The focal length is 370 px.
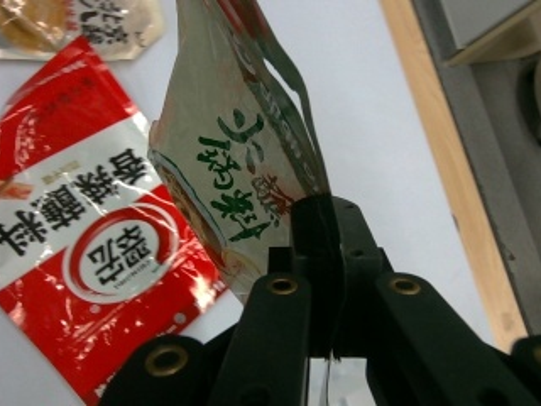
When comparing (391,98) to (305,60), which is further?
(391,98)

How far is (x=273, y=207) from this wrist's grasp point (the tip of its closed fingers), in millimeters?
22

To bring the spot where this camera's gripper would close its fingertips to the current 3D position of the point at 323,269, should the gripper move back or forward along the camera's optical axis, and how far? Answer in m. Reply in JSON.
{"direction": "back", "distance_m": 0.033}

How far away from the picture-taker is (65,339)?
0.256 metres

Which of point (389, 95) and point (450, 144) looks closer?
point (389, 95)

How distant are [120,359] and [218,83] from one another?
8.99 inches

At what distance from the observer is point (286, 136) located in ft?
0.336

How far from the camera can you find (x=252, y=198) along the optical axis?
0.136 metres

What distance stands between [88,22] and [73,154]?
11.2cm

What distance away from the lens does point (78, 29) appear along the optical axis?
11.63 inches

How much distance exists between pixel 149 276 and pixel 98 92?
5.75 inches

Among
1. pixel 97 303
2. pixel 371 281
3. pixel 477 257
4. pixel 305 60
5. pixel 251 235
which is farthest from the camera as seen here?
pixel 477 257

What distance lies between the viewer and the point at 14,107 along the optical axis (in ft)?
0.834

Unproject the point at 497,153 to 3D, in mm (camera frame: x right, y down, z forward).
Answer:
(941, -207, 1463)

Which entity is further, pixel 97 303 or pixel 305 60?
pixel 305 60

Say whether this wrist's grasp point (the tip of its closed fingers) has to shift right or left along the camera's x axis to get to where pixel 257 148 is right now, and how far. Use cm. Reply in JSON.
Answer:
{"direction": "left", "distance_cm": 1.9}

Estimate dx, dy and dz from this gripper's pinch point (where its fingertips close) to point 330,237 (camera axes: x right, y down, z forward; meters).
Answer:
(-0.001, 0.002, -0.026)

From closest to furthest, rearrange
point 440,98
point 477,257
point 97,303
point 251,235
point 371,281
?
point 371,281, point 251,235, point 97,303, point 477,257, point 440,98

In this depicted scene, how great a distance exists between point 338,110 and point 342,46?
8.3cm

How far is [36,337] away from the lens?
25.1cm

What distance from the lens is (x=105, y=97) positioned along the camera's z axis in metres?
0.288

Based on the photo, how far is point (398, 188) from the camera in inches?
16.06

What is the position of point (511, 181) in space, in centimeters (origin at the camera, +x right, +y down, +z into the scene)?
(99.9, -8.8, 146.3)

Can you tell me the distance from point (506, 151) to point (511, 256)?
0.444 meters

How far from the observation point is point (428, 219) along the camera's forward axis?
41.6 centimetres

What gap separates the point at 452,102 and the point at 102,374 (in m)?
1.521

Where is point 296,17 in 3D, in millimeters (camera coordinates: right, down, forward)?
(29, -204, 401)
